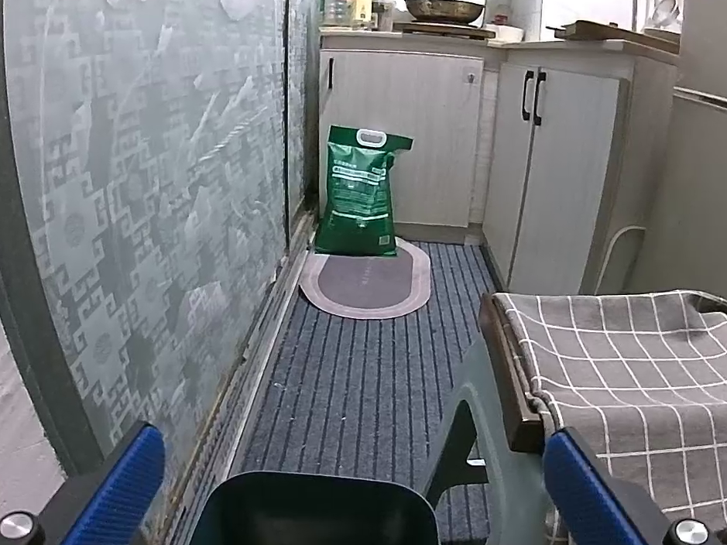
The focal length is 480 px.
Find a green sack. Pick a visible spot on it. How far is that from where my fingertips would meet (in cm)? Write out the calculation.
Where the fingertips would meet: pixel (348, 417), depth ≈ 13.1 cm
Green sack: pixel (356, 226), depth ≈ 153.3 cm
Forward = object depth - fingertip depth = 153.3 - 13.1 = 140.2 cm
Right of the fingertips ≈ 2.3 cm
Down from the fingertips ≈ -25.2 cm
Straight-line distance = √(forward² + right² + down²) = √(140.2² + 2.3² + (-25.2)²) = 142.5 cm
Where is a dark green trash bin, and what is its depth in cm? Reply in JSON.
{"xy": [335, 544], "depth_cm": 48.5}
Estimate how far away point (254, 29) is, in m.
0.757
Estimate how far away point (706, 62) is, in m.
0.454
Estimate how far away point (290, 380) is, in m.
1.019
